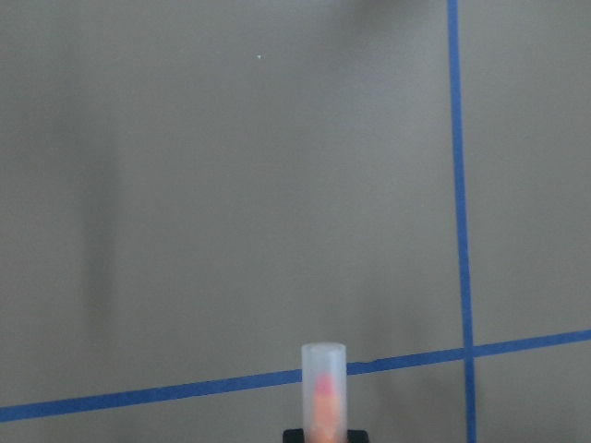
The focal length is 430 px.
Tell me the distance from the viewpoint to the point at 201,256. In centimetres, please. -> Around 31.7 cm.
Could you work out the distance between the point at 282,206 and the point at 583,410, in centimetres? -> Around 34.8 cm, point to point.
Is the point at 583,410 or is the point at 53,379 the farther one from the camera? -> The point at 583,410, it's more distant.
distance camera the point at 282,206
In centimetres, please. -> Approximately 33.2 cm.
